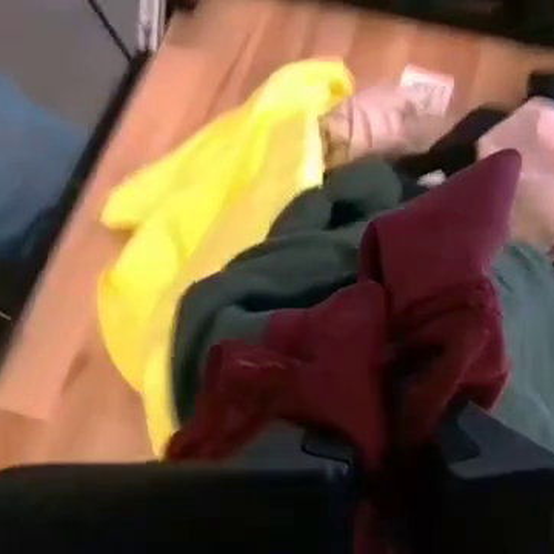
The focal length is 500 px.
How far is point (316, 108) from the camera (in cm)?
43.5
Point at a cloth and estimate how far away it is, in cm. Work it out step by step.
Location: (197, 205)
Edge pixels: (113, 359), (289, 64)
Span in the image = sqrt((289 - 113)^2 + (359 - 64)^2) = 344 px
Physical span ≈ 29.3 cm
Depth = focal length * physical span / span in the image = 500 * 29.3 / 344 = 42.6 cm
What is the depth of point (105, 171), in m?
0.447
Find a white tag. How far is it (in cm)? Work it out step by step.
Location: (430, 86)
Edge pixels: (400, 84), (449, 98)
Span in the image = sqrt((449 - 400)^2 + (98 - 84)^2) = 51 px
Physical span ≈ 5.0 cm
Depth = focal length * physical span / span in the image = 500 * 5.0 / 51 = 49.0 cm
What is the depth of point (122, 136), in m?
0.461
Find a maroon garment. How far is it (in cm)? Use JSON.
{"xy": [405, 328], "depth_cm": 9.1}
